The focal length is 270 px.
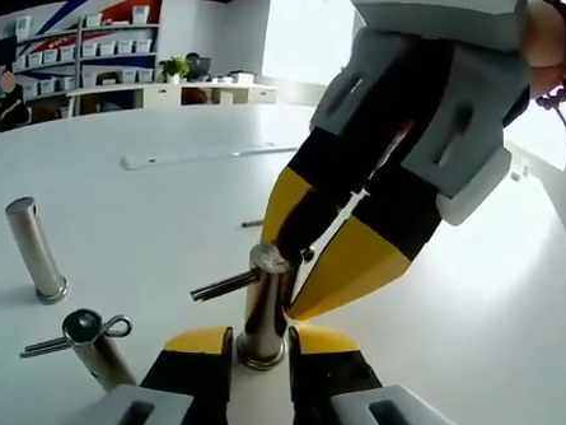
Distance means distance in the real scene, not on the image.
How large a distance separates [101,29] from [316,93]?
3.85 m

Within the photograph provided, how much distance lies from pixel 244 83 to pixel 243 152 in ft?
11.38

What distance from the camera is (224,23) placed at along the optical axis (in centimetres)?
439.4

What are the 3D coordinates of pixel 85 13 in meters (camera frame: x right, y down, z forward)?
(-3.372, -3.582, 2.792)

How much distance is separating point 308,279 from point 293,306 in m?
0.01

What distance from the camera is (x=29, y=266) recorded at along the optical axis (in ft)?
0.33

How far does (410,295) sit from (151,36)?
5.35 m

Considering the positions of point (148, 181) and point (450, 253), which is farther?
point (148, 181)

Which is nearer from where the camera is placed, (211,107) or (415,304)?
(415,304)

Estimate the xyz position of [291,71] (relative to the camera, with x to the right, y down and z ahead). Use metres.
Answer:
(0.170, -2.019, 3.517)

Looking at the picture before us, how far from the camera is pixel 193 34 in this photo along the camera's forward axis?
13.710 feet

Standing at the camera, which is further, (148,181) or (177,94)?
(177,94)

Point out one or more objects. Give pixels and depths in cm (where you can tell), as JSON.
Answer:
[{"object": "cotter pin", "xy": [219, 284]}, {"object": "metal pin", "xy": [265, 306], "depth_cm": 10.0}]

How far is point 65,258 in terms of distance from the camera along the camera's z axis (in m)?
0.15

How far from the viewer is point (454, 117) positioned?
73 millimetres

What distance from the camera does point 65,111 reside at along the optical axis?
3179 mm

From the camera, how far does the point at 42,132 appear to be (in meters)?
0.46

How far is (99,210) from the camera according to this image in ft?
0.70
